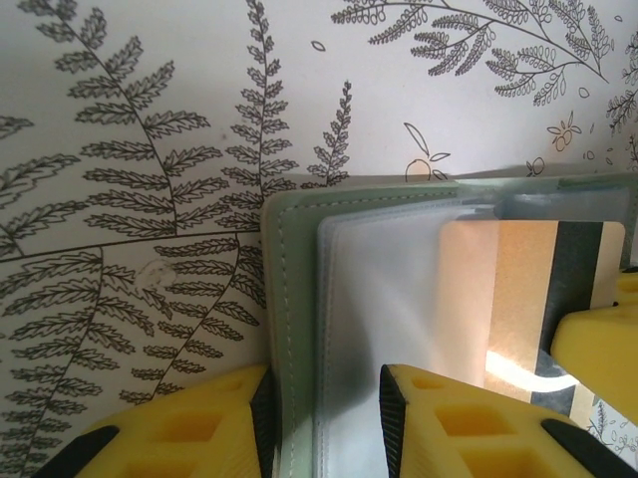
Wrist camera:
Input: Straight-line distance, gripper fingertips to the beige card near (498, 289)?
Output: 0.059 m
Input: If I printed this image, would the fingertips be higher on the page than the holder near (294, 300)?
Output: no
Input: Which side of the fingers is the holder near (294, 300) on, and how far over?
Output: 0.008 m to the left
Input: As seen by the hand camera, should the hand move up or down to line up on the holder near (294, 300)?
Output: up
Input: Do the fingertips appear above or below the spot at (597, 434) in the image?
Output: above
